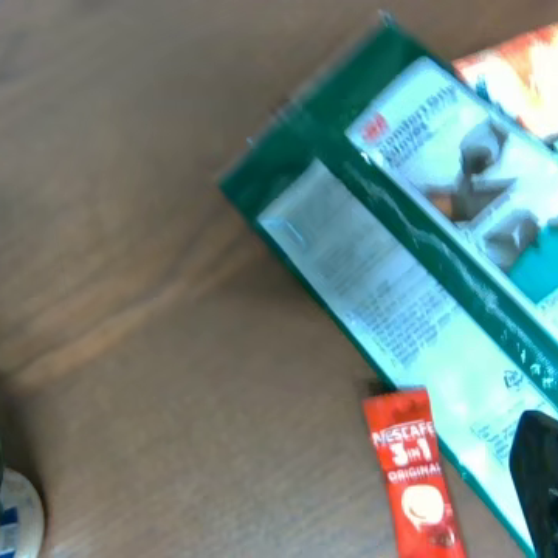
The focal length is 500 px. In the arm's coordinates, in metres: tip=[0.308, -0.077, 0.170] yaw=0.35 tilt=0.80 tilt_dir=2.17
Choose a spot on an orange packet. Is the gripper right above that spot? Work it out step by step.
Orange packet: at (399, 411)
Spot straight below the gripper: (335, 459)
Offset right in the image ≈ 0.034 m
Offset up in the image ≈ 0.022 m
Image right, in the arm's axes = (cos(yaw), sin(yaw)) = (cos(0.35), sin(0.35)) = (0.939, 0.343)
Image up, in the arm's axes = (-sin(yaw), cos(yaw)) = (-0.343, 0.939)
Move = offset right * image right + offset up * image up = 0.034 * (0.939, 0.343) + 0.022 * (-0.343, 0.939) = (0.024, 0.032) m
New position = tip + move = (0.308, -0.077) + (0.024, 0.032) = (0.332, -0.045) m
Distance to move = sqrt(0.024^2 + 0.032^2) = 0.040 m
Lined up (within 0.02 m)? 0.040 >= 0.02, so no
